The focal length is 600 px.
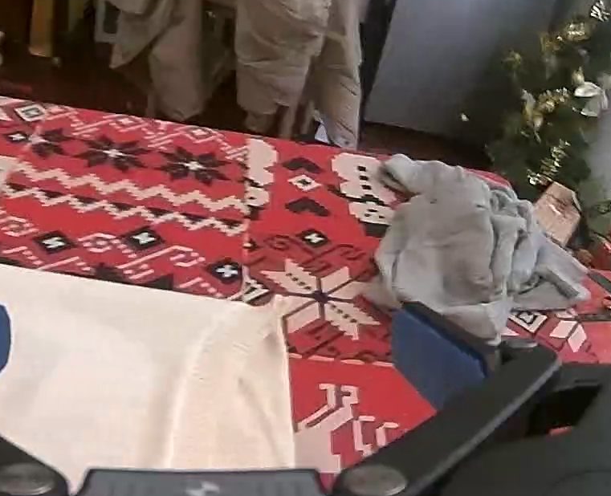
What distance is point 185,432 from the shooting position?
38.6cm

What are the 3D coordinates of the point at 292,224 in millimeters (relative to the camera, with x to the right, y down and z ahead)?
(-13, -24, 605)

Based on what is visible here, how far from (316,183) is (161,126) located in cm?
20.1

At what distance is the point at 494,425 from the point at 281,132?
1398mm

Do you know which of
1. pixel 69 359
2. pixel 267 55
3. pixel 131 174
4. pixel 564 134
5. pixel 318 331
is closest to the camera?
pixel 69 359

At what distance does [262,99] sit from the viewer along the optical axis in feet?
4.260

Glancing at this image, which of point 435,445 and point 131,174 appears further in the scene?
point 131,174

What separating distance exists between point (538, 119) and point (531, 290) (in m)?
1.081

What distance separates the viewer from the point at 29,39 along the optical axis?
1.737m

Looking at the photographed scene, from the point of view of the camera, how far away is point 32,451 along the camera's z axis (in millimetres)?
341

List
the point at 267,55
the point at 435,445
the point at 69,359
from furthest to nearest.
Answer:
the point at 267,55 → the point at 69,359 → the point at 435,445

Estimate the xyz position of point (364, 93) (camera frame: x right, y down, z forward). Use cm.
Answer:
(18.9, -46.6, 178.2)

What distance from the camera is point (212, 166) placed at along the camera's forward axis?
65.3cm

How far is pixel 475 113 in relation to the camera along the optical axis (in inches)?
69.86

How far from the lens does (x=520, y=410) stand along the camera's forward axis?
7.8 cm

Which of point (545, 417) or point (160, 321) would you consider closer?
point (545, 417)

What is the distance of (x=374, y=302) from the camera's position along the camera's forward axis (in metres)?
0.539

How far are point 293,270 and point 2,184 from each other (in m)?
0.303

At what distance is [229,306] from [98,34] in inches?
68.00

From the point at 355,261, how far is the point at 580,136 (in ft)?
3.961

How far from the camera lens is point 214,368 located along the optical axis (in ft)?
1.410

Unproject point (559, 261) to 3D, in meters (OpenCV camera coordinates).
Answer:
(0.283, 0.022, 0.622)

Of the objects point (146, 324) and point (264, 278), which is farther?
point (264, 278)
